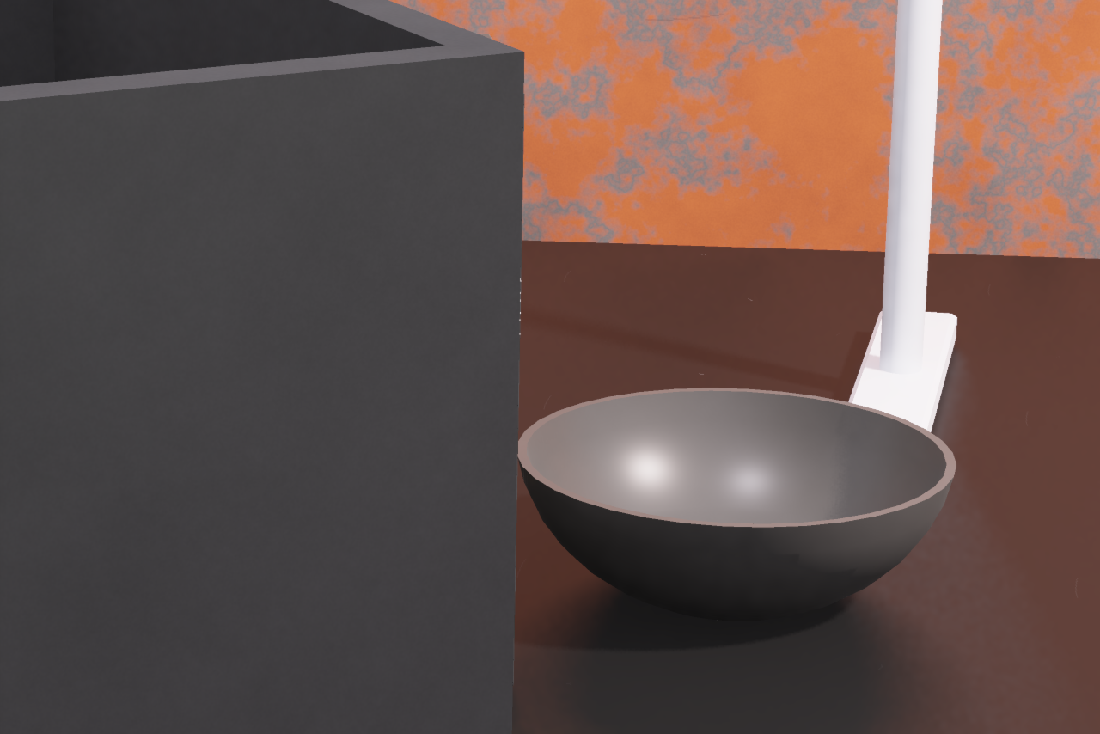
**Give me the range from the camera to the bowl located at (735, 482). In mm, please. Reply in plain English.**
1092 mm, roughly.

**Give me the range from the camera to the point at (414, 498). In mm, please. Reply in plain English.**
757 mm, roughly.

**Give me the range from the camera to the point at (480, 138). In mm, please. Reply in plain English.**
741 mm, roughly.

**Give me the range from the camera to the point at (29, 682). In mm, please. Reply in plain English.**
720 mm, roughly.

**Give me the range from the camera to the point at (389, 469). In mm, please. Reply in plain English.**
752 mm, roughly.

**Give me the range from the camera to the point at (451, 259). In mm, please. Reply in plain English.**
745 mm, roughly.

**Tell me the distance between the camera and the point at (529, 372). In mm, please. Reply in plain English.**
Roughly 1262 mm from the viewpoint.

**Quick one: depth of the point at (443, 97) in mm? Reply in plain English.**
It's about 733 mm away.

